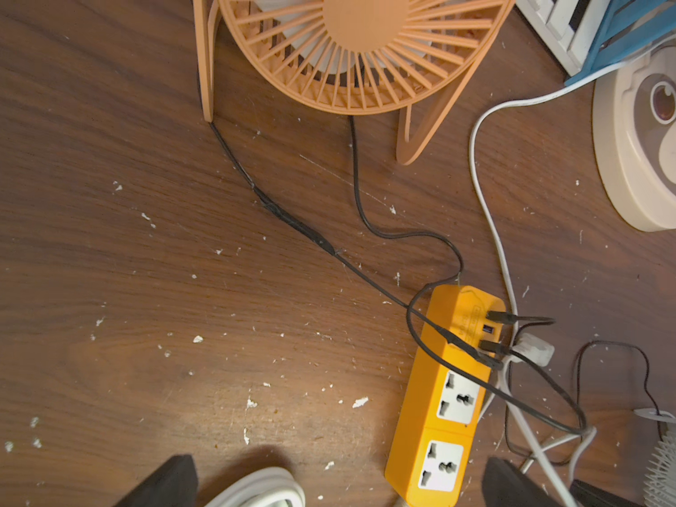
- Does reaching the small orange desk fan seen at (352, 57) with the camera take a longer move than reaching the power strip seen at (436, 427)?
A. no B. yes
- A
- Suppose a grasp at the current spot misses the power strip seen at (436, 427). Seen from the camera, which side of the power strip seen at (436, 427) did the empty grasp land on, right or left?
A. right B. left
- B
